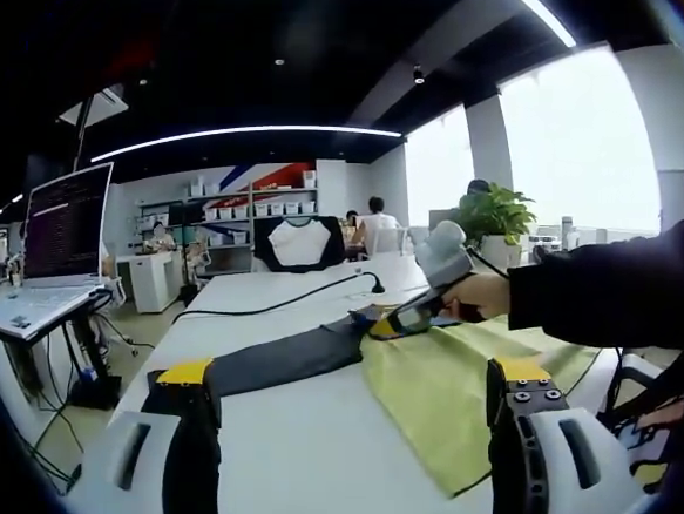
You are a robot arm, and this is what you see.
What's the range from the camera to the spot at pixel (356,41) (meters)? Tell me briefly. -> 1.92 m or so.
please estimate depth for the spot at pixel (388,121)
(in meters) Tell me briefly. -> Close to 3.96 m.
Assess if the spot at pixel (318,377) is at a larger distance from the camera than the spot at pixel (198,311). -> No.
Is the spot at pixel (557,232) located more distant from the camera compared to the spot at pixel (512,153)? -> No.
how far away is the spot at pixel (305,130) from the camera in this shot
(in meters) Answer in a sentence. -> It's roughly 4.32 m from the lens.
